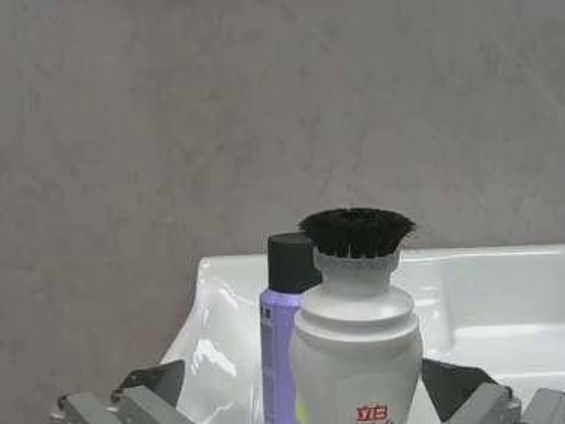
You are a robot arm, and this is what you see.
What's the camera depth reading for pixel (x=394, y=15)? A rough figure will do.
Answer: Somewhere near 52 centimeters.
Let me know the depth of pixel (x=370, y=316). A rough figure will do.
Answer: Its depth is about 19 centimeters.
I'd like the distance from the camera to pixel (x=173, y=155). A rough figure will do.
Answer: About 54 centimeters.
